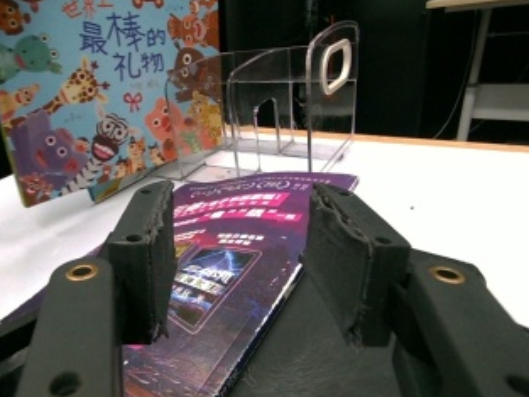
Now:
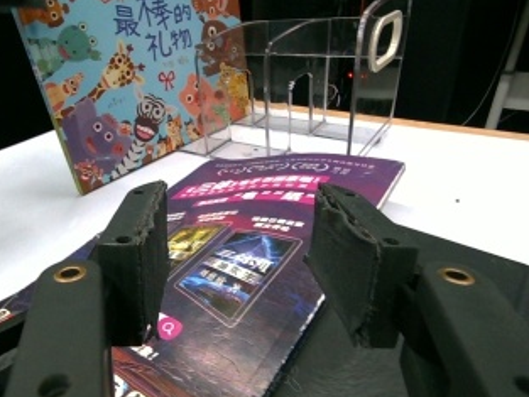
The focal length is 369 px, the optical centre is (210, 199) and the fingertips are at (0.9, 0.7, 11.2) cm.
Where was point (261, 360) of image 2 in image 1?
[219, 360]
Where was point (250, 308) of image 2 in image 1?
[212, 315]
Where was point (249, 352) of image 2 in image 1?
[209, 354]
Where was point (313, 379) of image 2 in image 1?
[267, 374]
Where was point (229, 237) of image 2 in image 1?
[196, 253]
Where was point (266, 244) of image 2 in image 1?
[229, 257]
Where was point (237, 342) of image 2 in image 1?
[199, 346]
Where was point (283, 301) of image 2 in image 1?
[241, 307]
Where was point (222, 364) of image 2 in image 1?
[184, 366]
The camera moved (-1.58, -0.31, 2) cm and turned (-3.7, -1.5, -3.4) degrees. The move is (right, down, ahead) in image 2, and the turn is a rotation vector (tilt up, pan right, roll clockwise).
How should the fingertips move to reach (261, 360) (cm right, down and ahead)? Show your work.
In image 1: (219, 360)
Lens distortion: small
Corrected for the turn = (219, 360) rotated by (3.7, 1.5, 3.4) degrees = (220, 333)
Parallax in x = 220 - 261 = -41 px
Pixels from centre = 220 - 210 = 10 px
Depth = (focal length * move right - pixels from centre * move ahead) / parallax = (369 * (-1.58) - 10 * 2) / (-41) = (-583.02 - 20) / (-41) = -603.02 / (-41) = 14.7 cm
Right of the camera = (x - centre x) * depth / focal length = (261 - 210) * 14.7 / 369 = 2.0 cm
Down from the camera = (y - centre y) * depth / focal length = (360 - 199) * 14.7 / 369 = 6.4 cm
Offset = (right, down, depth) - fingertips = (2.0, 6.4, 14.7) - (0.9, 0.7, 11.2) = (1.1, 5.7, 3.5) cm
Between the fingers? no
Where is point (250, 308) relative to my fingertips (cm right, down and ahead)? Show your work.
In image 1: (212, 315)
Lens distortion: small
Corrected for the turn = (212, 315) rotated by (3.7, 1.5, 3.4) degrees = (215, 290)
Parallax in x = 215 - 250 = -35 px
Pixels from centre = 215 - 210 = 5 px
Depth = (focal length * move right - pixels from centre * move ahead) / parallax = (369 * (-1.58) - 5 * 2) / (-35) = (-583.02 - 10) / (-35) = -593.02 / (-35) = 16.9 cm
Right of the camera = (x - centre x) * depth / focal length = (250 - 210) * 16.9 / 369 = 1.8 cm
Down from the camera = (y - centre y) * depth / focal length = (308 - 199) * 16.9 / 369 = 5.0 cm
Offset = (right, down, depth) - fingertips = (1.8, 5.0, 16.9) - (0.9, 0.7, 11.2) = (0.9, 4.3, 5.7) cm
Between the fingers? no
